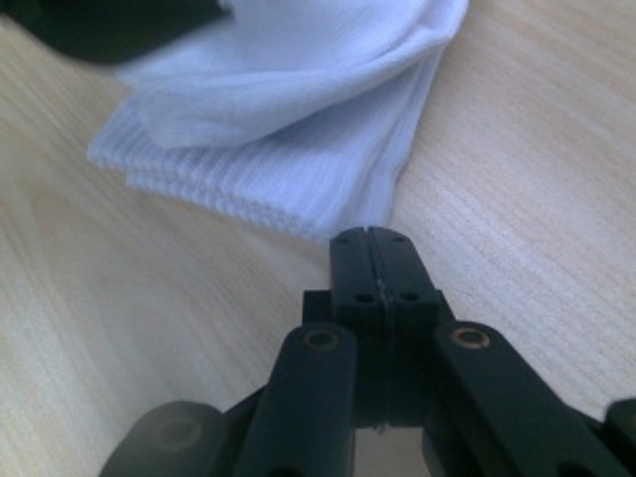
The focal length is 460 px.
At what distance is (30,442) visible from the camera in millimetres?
123

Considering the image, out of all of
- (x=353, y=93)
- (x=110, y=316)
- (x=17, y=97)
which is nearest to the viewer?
(x=353, y=93)

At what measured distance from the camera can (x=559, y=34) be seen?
0.12 m

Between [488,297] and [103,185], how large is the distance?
0.11 m

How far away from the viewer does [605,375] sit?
0.325 ft

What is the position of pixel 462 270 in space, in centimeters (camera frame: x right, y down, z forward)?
(3.5, 0.8, 11.0)

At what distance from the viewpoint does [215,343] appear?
11.8 cm

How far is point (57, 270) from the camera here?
13.2 cm

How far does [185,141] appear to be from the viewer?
0.11m

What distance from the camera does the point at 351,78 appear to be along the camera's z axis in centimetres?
10.2

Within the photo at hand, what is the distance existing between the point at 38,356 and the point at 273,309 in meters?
0.07

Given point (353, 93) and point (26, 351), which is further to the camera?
point (26, 351)

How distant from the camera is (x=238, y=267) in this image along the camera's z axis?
4.78 inches

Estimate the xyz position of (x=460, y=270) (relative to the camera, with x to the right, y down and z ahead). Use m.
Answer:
(0.035, 0.008, 0.110)

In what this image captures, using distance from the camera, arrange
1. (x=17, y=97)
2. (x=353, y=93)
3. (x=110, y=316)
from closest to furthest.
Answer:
(x=353, y=93)
(x=110, y=316)
(x=17, y=97)

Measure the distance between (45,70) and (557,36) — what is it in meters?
0.15

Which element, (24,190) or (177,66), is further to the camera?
(24,190)

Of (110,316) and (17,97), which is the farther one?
(17,97)

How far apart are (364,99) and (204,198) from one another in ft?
0.16

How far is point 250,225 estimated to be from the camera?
0.12 m

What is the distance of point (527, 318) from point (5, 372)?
0.14m

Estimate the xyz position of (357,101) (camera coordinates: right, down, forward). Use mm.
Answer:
(9, -32, 108)
